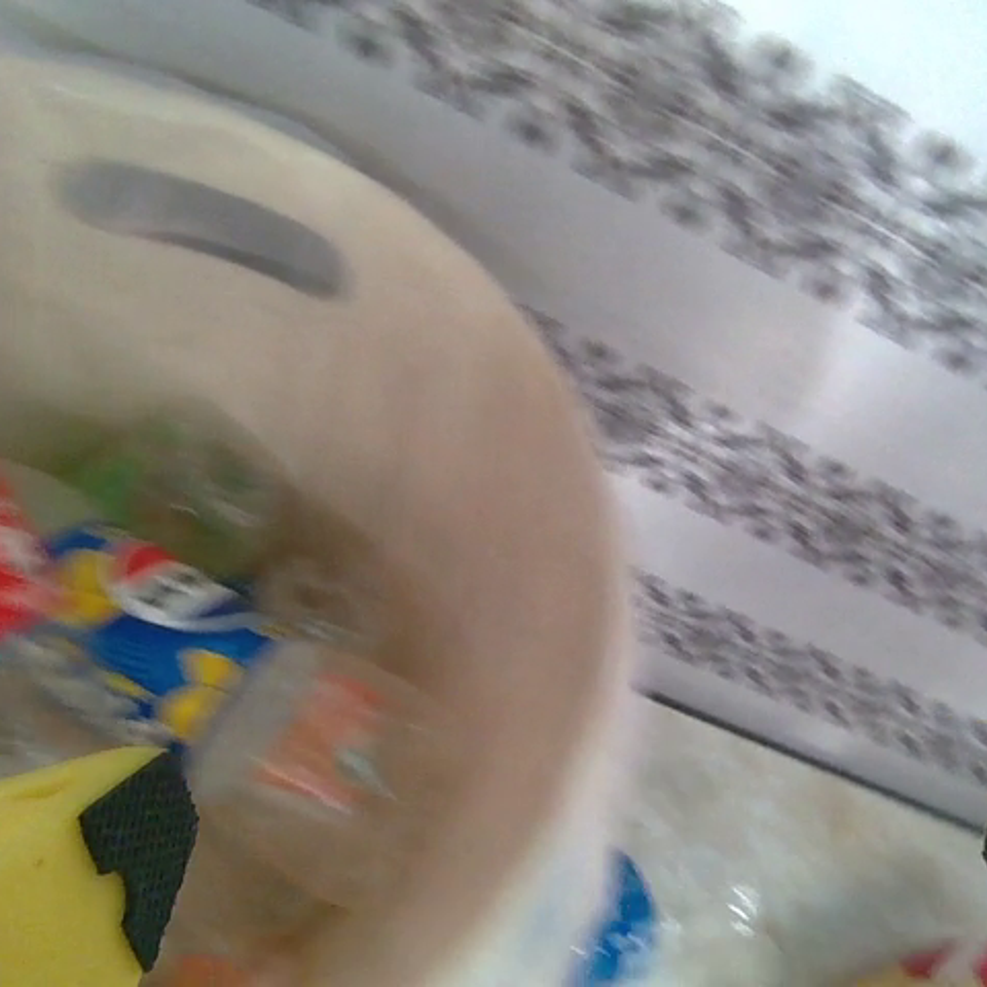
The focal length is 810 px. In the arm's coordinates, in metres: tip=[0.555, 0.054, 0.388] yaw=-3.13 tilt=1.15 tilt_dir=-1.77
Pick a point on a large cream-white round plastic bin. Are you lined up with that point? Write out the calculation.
Large cream-white round plastic bin: at (418, 412)
Going straight down, the gripper lands at: (396, 920)
Gap right in the image ~ -0.007 m (measured parallel to the ground, though from here the point appears right of the landing spot)
Gap up in the image ~ 0.165 m
Image right, in the arm's axes = (cos(yaw), sin(yaw)) = (cos(-3.13), sin(-3.13)) = (-1.000, -0.012)
Image up, in the arm's axes = (-sin(yaw), cos(yaw)) = (0.012, -1.000)
Move = gap right * image right + gap up * image up = -0.007 * (-1.000, -0.012) + 0.165 * (0.012, -1.000) = (0.009, -0.165) m
New position = tip + move = (0.555, 0.054) + (0.009, -0.165) = (0.564, -0.111) m
Distance to move = sqrt(0.009**2 + (-0.165)**2) = 0.165 m
Lined up (within 0.02 m)? 0.165 >= 0.02, so no
